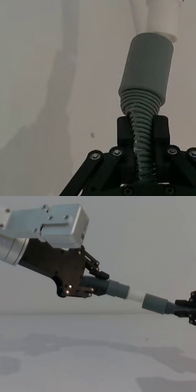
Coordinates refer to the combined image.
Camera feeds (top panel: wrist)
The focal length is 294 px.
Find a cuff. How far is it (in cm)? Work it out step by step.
Location: (146, 71)
Edge pixels: (126, 61), (169, 72)
Apparent size = sqrt((169 - 126)**2 + (72 - 61)**2) = 44 px
Real size ~ 2.8 cm
Distance = focal length * real size / apparent size = 294 * 2.8 / 44 = 18.7 cm
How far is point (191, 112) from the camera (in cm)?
44.0
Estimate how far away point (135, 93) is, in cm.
17.5
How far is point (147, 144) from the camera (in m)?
0.160
